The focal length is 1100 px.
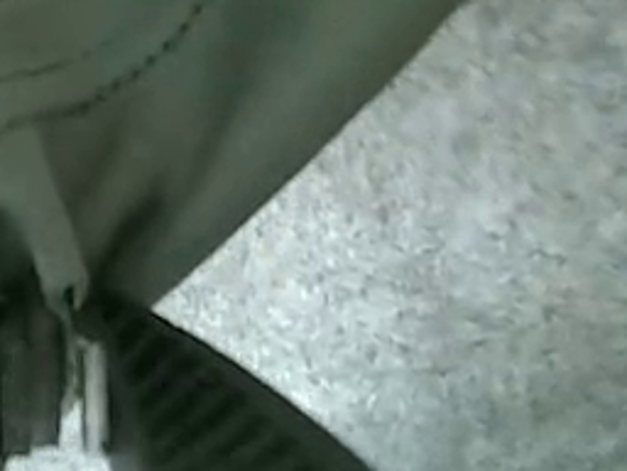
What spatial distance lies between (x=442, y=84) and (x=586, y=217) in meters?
0.03

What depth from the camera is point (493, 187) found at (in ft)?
0.61

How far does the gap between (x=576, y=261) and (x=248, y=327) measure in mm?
56

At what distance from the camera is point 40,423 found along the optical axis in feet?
0.40

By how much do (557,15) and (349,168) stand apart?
0.129ft

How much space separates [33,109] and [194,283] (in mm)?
53

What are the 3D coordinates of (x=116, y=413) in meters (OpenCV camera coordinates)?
(-0.020, 0.018, 0.115)

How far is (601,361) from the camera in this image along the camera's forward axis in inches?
8.06

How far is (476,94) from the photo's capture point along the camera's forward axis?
18.0cm

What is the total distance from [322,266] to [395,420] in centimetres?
3.3

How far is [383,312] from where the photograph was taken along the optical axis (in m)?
0.20

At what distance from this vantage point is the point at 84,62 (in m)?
0.15

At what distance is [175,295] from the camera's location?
186 millimetres

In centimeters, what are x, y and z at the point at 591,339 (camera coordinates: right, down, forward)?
(4.6, 1.7, 20.3)

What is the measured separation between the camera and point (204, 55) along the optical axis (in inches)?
5.83

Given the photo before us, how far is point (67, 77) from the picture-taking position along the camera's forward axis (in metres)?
0.14

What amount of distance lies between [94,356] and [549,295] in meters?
0.10

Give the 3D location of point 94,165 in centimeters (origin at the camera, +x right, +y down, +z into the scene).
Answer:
(-2.9, -0.9, 14.6)
